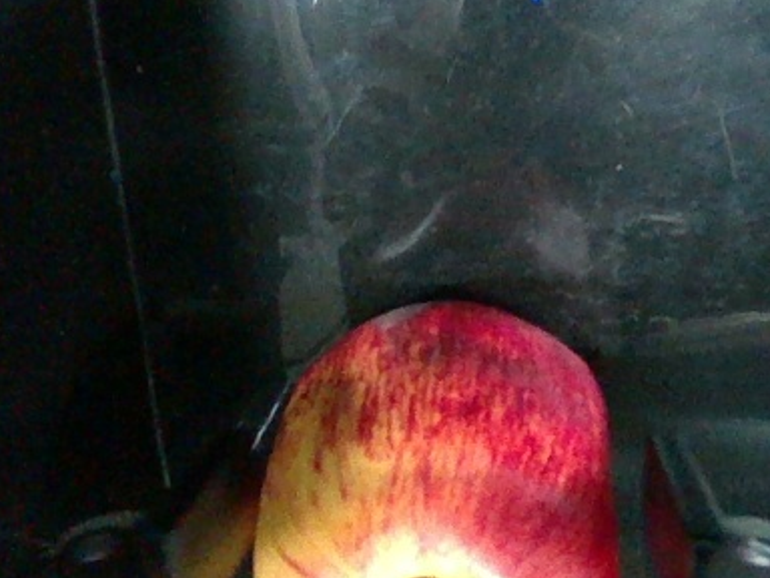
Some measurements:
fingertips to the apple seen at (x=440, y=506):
0.054 m.
